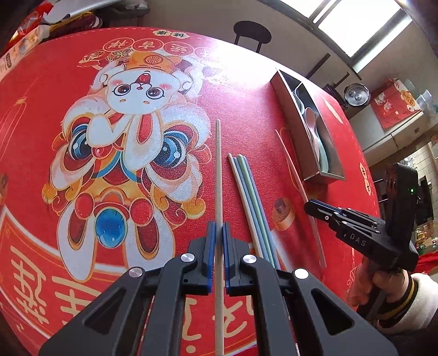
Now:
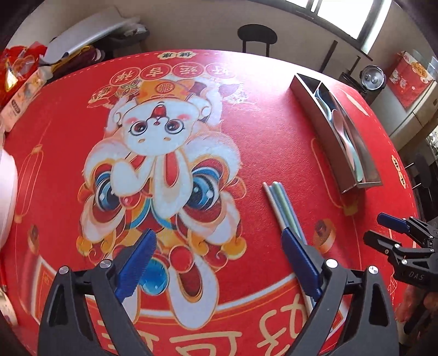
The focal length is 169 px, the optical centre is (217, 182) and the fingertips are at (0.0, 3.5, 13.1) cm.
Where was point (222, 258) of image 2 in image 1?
[181, 216]
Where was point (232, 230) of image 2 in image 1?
[193, 191]
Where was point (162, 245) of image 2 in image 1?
[124, 196]
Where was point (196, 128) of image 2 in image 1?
[174, 98]
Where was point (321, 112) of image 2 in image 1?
[295, 106]
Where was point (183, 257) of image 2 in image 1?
[143, 210]
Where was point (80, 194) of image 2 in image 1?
[55, 143]
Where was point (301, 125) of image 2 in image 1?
[274, 114]
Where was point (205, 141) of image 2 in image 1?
[181, 109]
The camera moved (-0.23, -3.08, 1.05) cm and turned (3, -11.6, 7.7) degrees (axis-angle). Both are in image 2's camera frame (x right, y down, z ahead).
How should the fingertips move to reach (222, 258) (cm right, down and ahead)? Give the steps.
Match in image 1: (181, 216)
Lens distortion: too large to triangulate
Depth ≈ 15.7 cm
Right of the camera ≈ 0.5 cm
Down from the camera ≈ 7.6 cm
Offset = (right, down, depth) − fingertips = (0.5, 7.6, 15.7) − (0.0, 3.5, 13.1) = (0.5, 4.1, 2.6) cm
Between the fingers? no
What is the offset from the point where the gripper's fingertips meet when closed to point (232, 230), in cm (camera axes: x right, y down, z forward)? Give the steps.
Match in image 1: (193, 191)
Lens distortion: too large to triangulate
Depth ≈ 17.1 cm
Right of the camera ≈ 1.5 cm
Down from the camera ≈ 5.1 cm
Offset = (right, down, depth) − fingertips = (1.5, 5.1, 17.1) − (0.0, 3.5, 13.1) = (1.5, 1.6, 4.0) cm
Between the fingers? no
